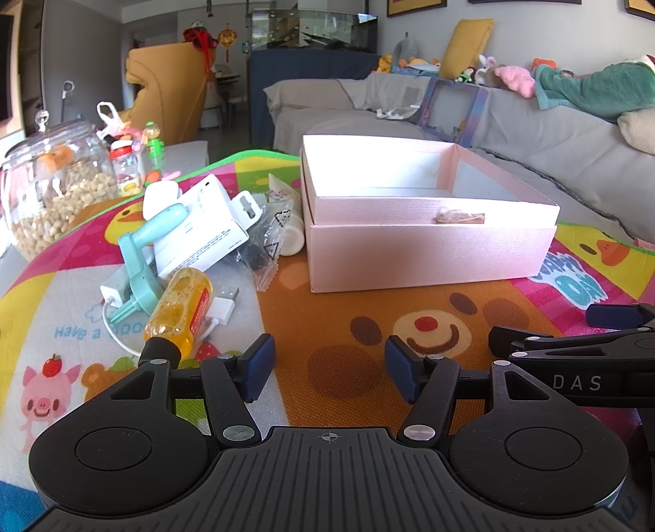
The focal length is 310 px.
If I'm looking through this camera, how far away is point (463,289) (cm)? Around 21.4 centimeters.
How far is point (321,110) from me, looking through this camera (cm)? Around 167.4 centimeters.
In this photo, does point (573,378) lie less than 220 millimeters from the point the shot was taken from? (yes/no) Yes.
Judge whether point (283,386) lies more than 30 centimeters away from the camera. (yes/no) No.
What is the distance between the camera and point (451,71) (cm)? Around 116.1 centimeters.
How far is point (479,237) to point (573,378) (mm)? Around 128 millimeters.
